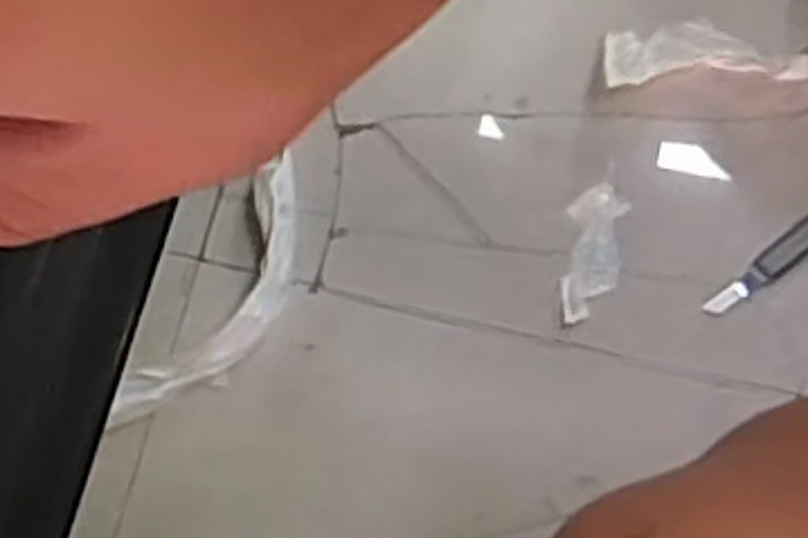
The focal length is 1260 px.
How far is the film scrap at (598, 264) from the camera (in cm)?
76.0
